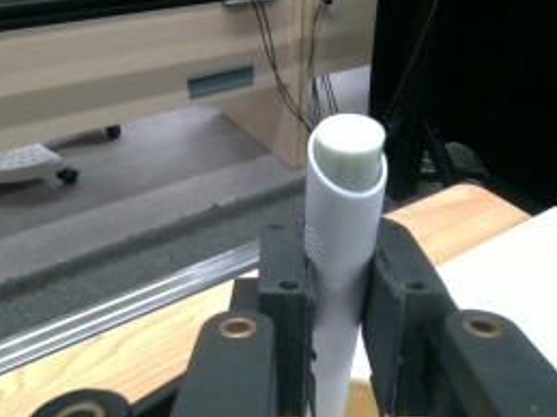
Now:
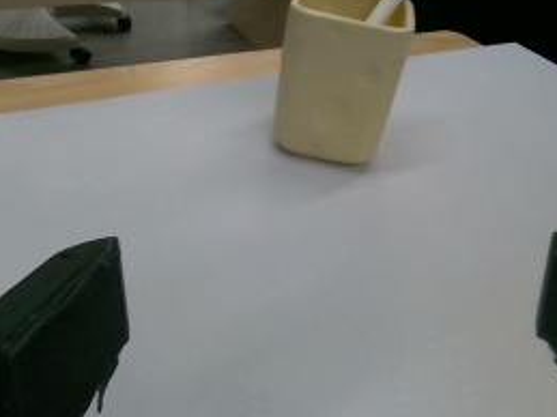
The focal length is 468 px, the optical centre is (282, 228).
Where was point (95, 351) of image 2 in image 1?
on the gripper
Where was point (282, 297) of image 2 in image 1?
out of view
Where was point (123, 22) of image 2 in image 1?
[112, 130]
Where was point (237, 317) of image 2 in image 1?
out of view
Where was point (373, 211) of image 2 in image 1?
out of view
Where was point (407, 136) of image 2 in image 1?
out of view
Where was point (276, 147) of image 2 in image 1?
out of view
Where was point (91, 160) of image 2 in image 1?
out of view
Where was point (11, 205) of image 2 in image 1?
out of view
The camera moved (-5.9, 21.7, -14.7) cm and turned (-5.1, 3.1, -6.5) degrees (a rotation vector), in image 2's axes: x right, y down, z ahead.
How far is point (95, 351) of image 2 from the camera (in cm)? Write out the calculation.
In image 1: it moves with the camera, so can't triangulate
Estimated depth ~ 8.0 cm
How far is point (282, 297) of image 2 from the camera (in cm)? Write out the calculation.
In image 1: out of view, so can't triangulate
Estimated depth ~ 26.5 cm
